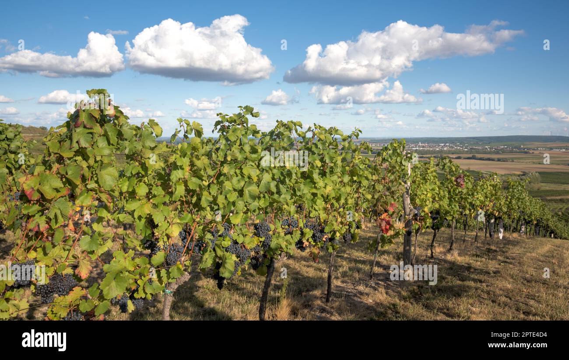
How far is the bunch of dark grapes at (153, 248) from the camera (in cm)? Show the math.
Endpoints: (147, 239), (155, 254)
Physical span: about 24.8 cm
Apparent span = sqrt((155 - 147)^2 + (254 - 239)^2) = 17 px
Focal length: about 310 px
Depth = focal length * physical span / apparent span = 310 * 24.8 / 17 = 452.2 cm
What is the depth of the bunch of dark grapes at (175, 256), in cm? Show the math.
Endpoints: (176, 243), (169, 266)
Physical span: about 31.5 cm
Apparent span = sqrt((176 - 169)^2 + (266 - 243)^2) = 24 px
Depth = focal length * physical span / apparent span = 310 * 31.5 / 24 = 406.9 cm
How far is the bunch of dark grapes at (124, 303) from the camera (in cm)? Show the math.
Endpoints: (125, 294), (123, 312)
Physical span: about 27.2 cm
Apparent span = sqrt((125 - 123)^2 + (312 - 294)^2) = 18 px
Depth = focal length * physical span / apparent span = 310 * 27.2 / 18 = 468.4 cm
